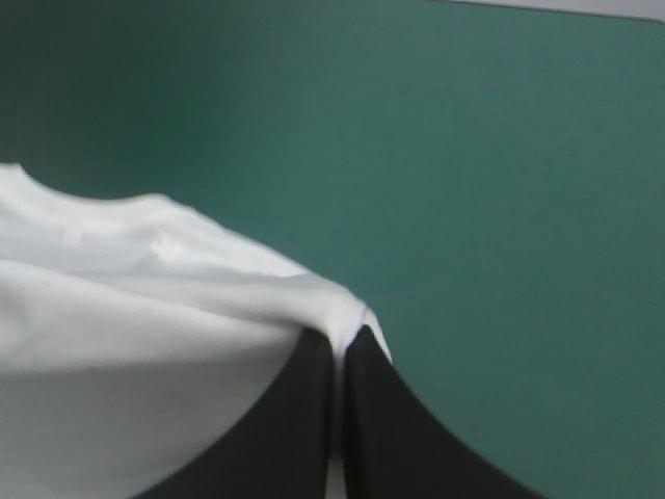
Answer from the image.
Check if the surface at 512,134 is closer to camera than the surface at 654,466. Write 1 for yes and 0 for no. 0
dist the surface at 594,61 to the surface at 654,466 (centimetres)? Tell me briefly. Best guess: 34.9 cm.
camera to the surface at 102,32 distance pls
(Unit: centimetres) Tell me briefly. The depth is 48.3 cm.
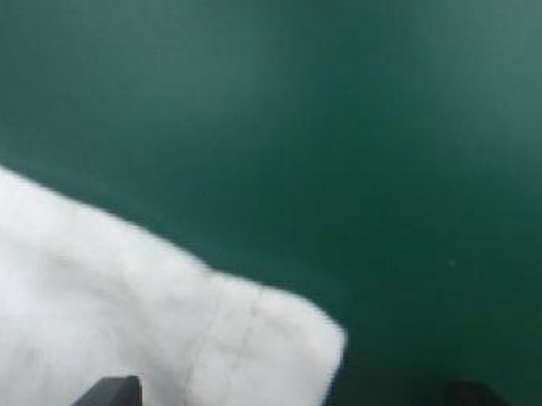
dist the surface at 8,201 to the surface at 297,215 (centimetres)? Tell me briefly. Best guess: 4.8 cm.
camera to the surface at 457,155 distance pls
(Unit: centimetres) Tell me briefly. The depth is 12.0 cm.
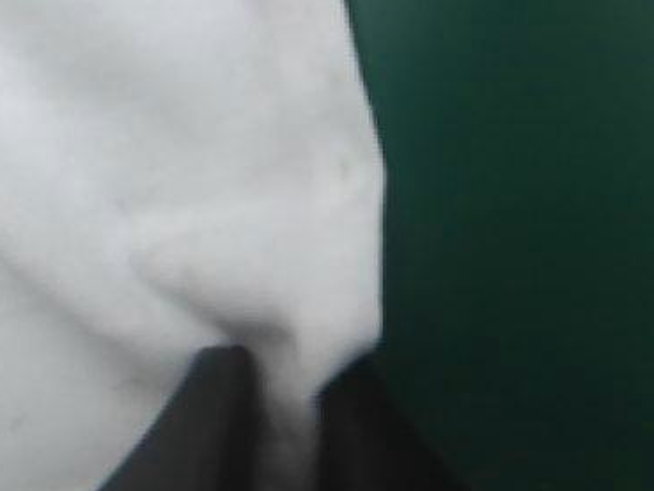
dist the surface at 247,2 to the surface at 172,387 (centimetres)? Tell me briefly. Best guess: 5.5 cm.
camera to the surface at 596,194 distance pls
(Unit: centimetres) Tell me briefly. The depth is 10.0 cm.
